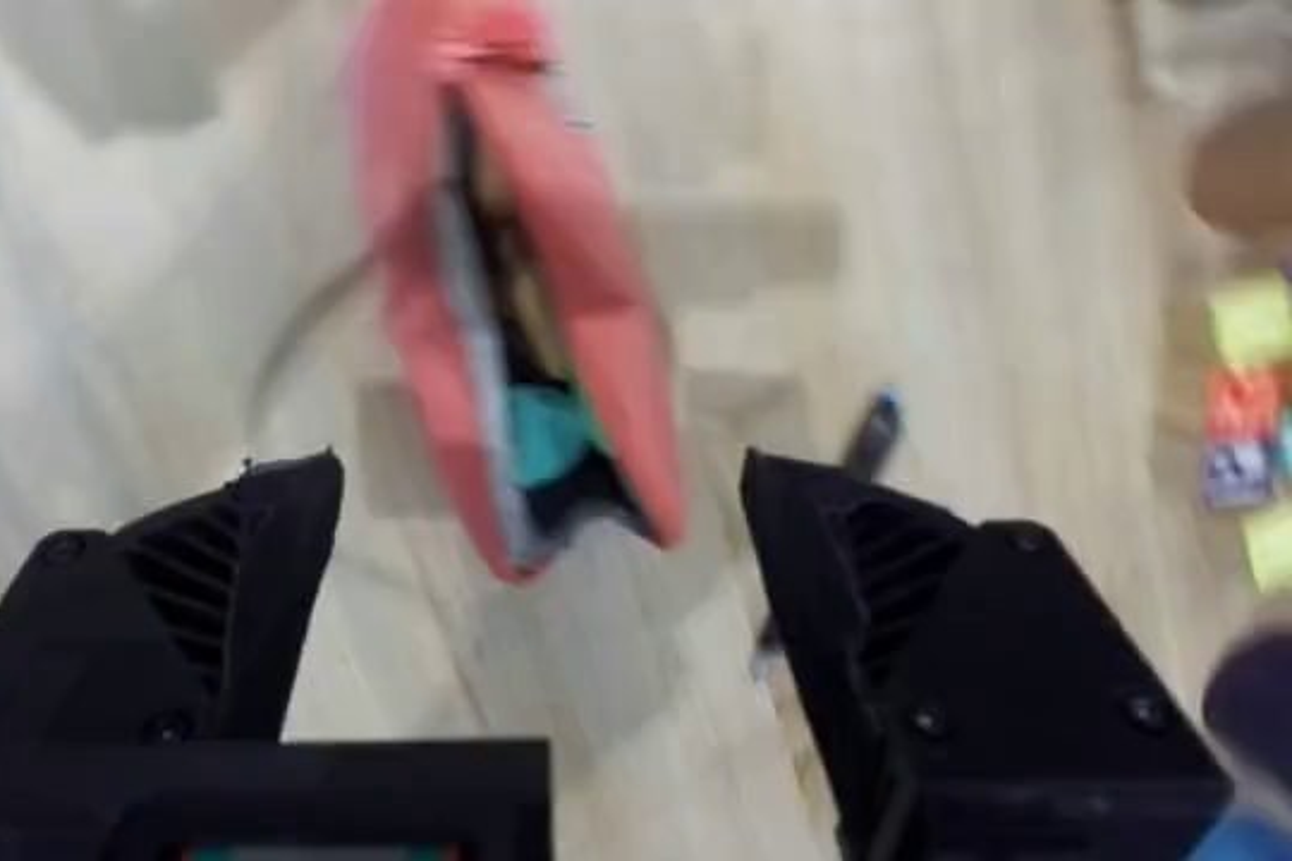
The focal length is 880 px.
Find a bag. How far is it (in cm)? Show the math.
Position in the image: (517, 309)
Endpoints: (387, 320), (626, 236)
Size in the image = √((626 - 387)² + (320 - 236)²) = 253 px
Physical size ≈ 8.6 cm
Distance = focal length · physical size / size in the image = 880 · 8.6 / 253 = 29.9 cm
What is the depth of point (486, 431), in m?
0.286
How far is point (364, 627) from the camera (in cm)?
40.0
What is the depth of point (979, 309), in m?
0.374
